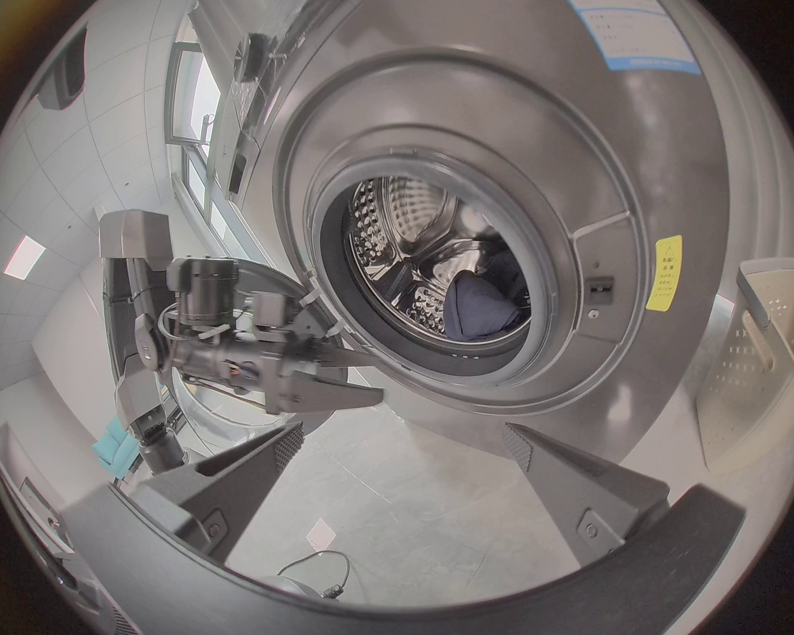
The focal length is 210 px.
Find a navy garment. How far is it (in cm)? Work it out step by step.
Position in the image: (478, 309)
Edges: (448, 337), (496, 286)
Size in pixels = sqrt((496 - 448)^2 + (337 - 286)^2) = 70 px
True size ≈ 12.5 cm
Distance = focal length * true size / size in pixels = 210 * 12.5 / 70 = 37.5 cm
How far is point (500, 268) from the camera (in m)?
0.379
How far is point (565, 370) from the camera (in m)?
0.181
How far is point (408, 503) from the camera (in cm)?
43.3
